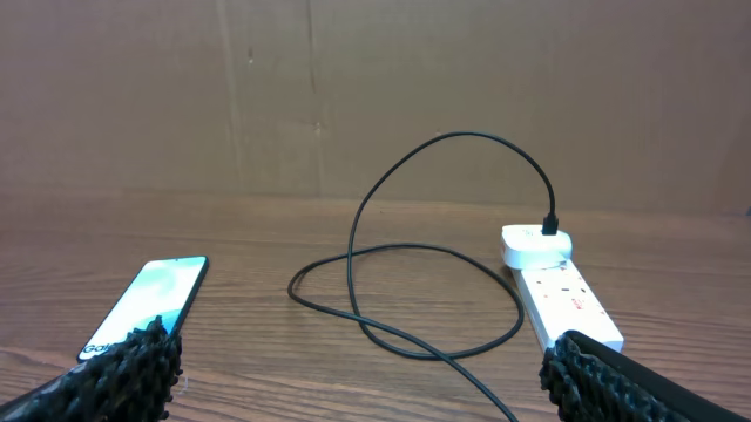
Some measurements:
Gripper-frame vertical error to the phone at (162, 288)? down by 17.9cm
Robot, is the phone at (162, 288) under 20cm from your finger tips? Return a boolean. false
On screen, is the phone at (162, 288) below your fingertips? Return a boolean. false
